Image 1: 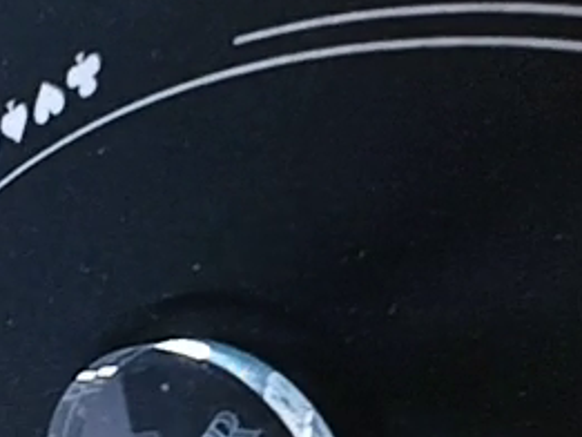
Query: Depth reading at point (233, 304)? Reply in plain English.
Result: The depth of point (233, 304) is 126 millimeters.
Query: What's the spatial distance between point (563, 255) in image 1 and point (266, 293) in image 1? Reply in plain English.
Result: Straight-line distance, point (563, 255) in image 1 to point (266, 293) in image 1: 48 millimeters.
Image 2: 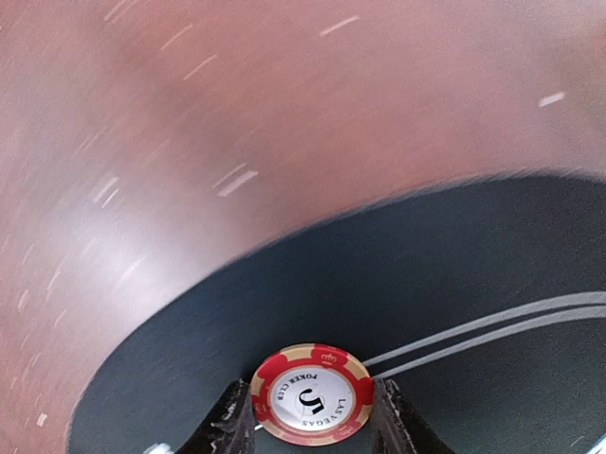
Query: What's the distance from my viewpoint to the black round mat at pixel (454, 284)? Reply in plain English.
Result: From the viewpoint of this photo, the black round mat at pixel (454, 284) is 89 millimeters away.
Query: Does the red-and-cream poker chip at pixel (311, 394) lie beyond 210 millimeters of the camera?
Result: No
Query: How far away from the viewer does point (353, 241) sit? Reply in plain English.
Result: The scene depth at point (353, 241) is 89 millimeters.
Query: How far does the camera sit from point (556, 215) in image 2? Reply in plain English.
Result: The z-distance from the camera to point (556, 215) in image 2 is 86 millimeters.
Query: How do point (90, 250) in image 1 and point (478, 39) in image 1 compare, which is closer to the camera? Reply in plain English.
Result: Of point (478, 39) in image 1 and point (90, 250) in image 1, the one nearer the lens is point (478, 39) in image 1.
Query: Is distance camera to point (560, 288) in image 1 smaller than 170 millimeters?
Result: Yes
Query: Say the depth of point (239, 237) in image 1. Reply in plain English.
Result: Point (239, 237) in image 1 sits 126 millimeters from the camera.
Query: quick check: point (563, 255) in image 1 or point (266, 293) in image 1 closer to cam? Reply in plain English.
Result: Checking point (563, 255) in image 1 against point (266, 293) in image 1, the one with less depth is point (563, 255) in image 1.
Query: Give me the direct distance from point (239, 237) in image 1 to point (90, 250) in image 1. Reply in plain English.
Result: From point (239, 237) in image 1 to point (90, 250) in image 1 it is 34 millimeters.
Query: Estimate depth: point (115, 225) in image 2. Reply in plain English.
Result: The estimated depth of point (115, 225) in image 2 from the camera is 93 millimeters.
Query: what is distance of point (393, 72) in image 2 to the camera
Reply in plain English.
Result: Looking through the camera, point (393, 72) in image 2 is about 87 millimeters away.
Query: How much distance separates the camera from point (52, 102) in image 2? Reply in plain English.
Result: The depth of point (52, 102) in image 2 is 90 millimeters.
